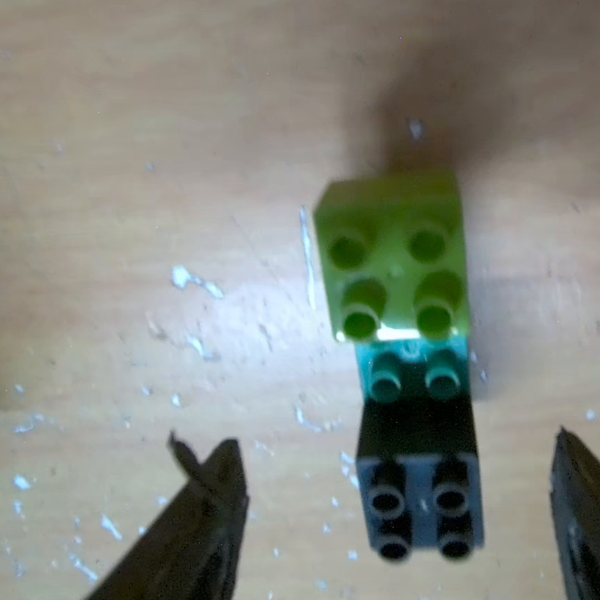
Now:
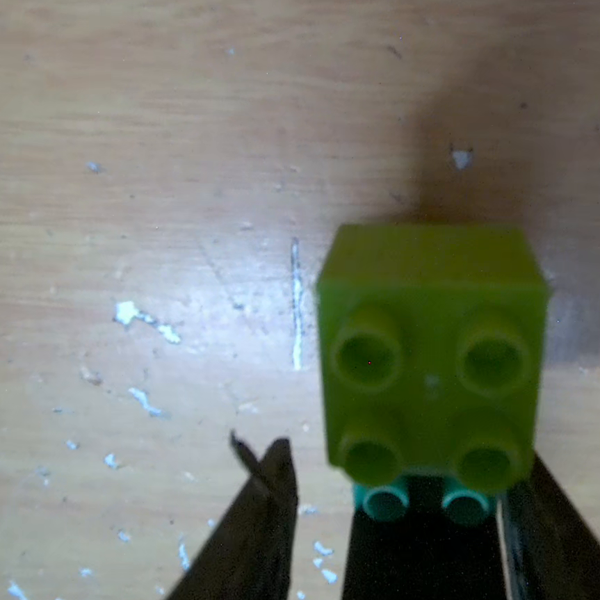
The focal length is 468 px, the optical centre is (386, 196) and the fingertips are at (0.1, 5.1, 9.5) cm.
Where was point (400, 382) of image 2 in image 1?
[376, 269]
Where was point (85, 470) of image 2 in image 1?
[158, 411]
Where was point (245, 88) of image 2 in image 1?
[255, 97]
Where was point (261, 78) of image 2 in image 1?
[267, 88]
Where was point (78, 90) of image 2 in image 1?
[136, 112]
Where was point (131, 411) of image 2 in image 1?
[190, 357]
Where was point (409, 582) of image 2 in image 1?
[404, 428]
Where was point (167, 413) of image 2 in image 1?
[217, 355]
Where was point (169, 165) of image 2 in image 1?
[206, 159]
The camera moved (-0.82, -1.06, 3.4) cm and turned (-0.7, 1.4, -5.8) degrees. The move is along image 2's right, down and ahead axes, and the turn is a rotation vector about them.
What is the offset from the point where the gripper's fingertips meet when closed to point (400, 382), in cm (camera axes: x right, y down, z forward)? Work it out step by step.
In image 1: (376, 269)
Lens distortion: small
Corrected for the turn = (376, 269) rotated by (0.7, -1.4, 5.8) degrees = (358, 261)
Disparity in y = 261 - 382 = -121 px
Pixels from centre = 261 - 196 = 65 px
Depth = (focal length * move down - pixels from centre * move ahead) / disparity = (468 * (-1.06) - 65 * 3.4) / (-121) = (-496.08 - 221) / (-121) = -717.08 / (-121) = 5.9 cm
Right of the camera: about 0.2 cm
Down from the camera: about 2.2 cm
Offset = (right, down, depth) - fingertips = (0.2, 2.2, 5.9) - (0.1, 5.1, 9.5) = (0.1, -2.9, -3.6) cm
Is that point where the fingertips would close? no
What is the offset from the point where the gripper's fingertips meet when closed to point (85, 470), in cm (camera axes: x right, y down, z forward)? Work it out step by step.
In image 1: (158, 411)
Lens distortion: small
Corrected for the turn = (158, 411) rotated by (0.7, -1.4, 5.8) degrees = (124, 382)
Disparity in y = 382 - 470 = -88 px
Pixels from centre = 382 - 196 = 186 px
Depth = (focal length * move down - pixels from centre * move ahead) / disparity = (468 * (-1.06) - 186 * 3.4) / (-88) = (-496.08 - 632.4) / (-88) = -1128.48 / (-88) = 12.8 cm
Right of the camera: about -8.3 cm
Down from the camera: about 7.0 cm
Offset = (right, down, depth) - fingertips = (-8.3, 7.0, 12.8) - (0.1, 5.1, 9.5) = (-8.4, 1.9, 3.3) cm
Is that point where the fingertips would close? no
